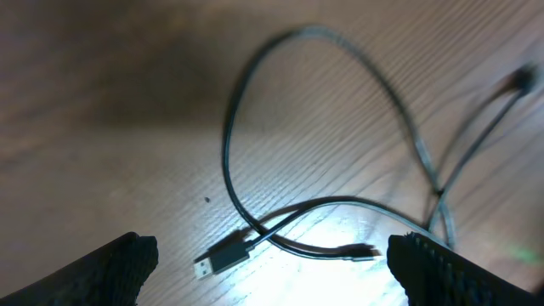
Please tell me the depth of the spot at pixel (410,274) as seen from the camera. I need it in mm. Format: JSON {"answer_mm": 87}
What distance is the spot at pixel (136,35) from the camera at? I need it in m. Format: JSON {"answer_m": 0.184}
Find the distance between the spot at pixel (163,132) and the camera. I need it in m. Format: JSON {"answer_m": 0.191}
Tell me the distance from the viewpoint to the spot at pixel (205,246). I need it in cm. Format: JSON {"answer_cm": 20.2}
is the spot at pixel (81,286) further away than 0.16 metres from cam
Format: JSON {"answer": false}
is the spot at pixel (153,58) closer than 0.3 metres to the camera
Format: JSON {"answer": true}
